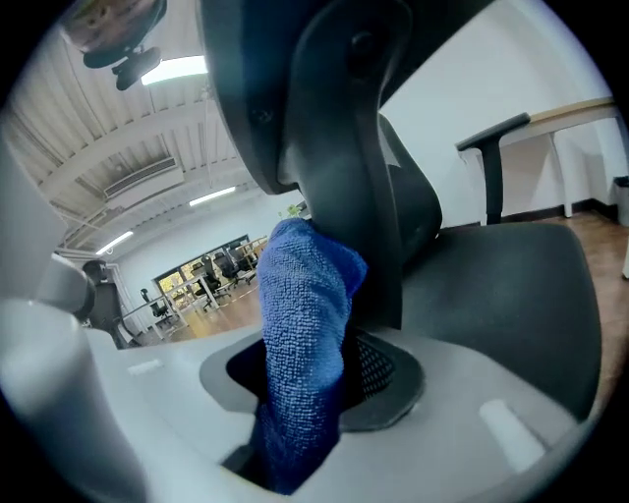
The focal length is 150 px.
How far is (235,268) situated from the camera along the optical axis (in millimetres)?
3992

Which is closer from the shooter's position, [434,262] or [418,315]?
[418,315]

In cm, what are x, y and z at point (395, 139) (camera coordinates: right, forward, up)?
(32.3, 44.6, 41.7)

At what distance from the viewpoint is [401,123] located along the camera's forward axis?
1.140 meters

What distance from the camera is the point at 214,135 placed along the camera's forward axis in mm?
2075

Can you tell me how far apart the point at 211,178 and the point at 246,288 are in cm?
270.3

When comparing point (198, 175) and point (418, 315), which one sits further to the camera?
point (198, 175)

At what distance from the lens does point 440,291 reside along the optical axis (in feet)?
0.721

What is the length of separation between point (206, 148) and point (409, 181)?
342.7 centimetres

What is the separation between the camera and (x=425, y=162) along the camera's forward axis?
1177mm

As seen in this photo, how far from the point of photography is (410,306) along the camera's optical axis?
229 mm

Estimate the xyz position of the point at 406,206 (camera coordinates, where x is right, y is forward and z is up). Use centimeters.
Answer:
(29.2, 40.0, 12.6)

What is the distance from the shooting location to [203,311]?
270.3 cm

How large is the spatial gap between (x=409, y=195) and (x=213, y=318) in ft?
9.243

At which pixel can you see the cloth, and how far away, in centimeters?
[304,335], 5.9 centimeters

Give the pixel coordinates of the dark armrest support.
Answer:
[345, 176]

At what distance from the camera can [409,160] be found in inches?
16.92

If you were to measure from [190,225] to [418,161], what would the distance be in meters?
5.367

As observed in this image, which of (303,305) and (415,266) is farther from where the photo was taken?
(415,266)
